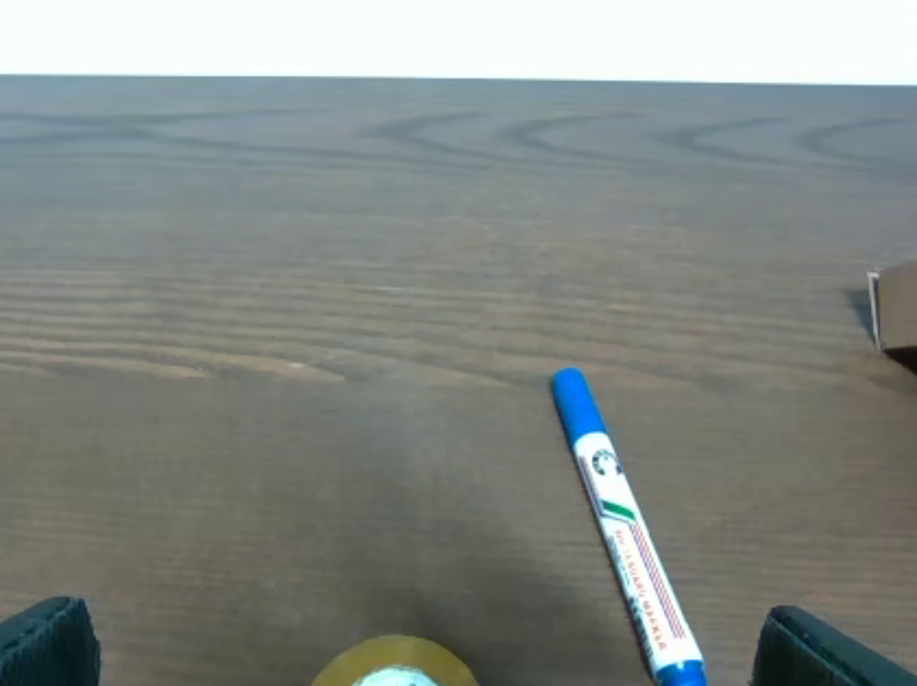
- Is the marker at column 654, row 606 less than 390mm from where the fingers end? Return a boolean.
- true
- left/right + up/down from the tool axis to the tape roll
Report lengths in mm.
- left: 6mm, then down: 99mm
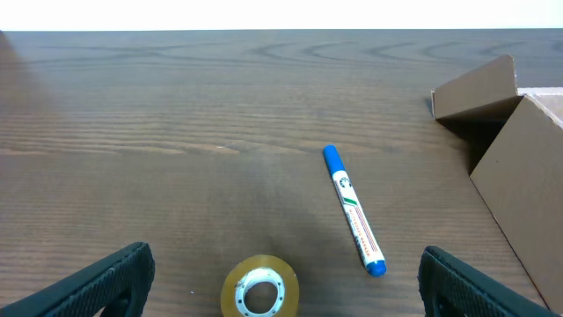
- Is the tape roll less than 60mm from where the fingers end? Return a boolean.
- false
